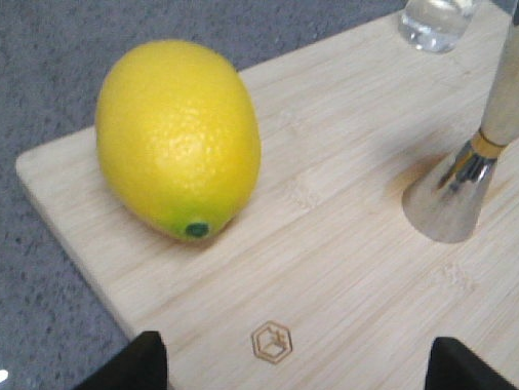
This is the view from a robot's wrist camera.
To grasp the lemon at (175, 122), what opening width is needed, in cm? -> Close to 6.2 cm.
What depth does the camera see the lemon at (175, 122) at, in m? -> I'd say 0.188 m.
